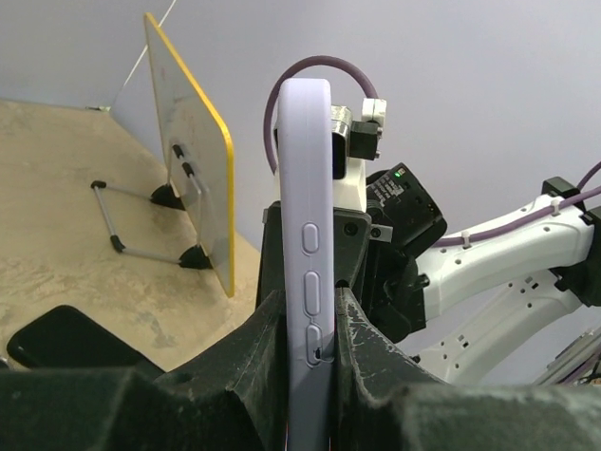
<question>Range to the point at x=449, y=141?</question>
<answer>708 millimeters</answer>
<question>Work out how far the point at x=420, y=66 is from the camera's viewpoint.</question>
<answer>700 millimeters</answer>
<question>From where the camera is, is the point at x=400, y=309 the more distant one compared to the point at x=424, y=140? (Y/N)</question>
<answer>N</answer>
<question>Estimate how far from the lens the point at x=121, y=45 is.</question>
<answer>797 millimeters</answer>
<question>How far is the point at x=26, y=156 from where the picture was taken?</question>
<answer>589 millimeters</answer>
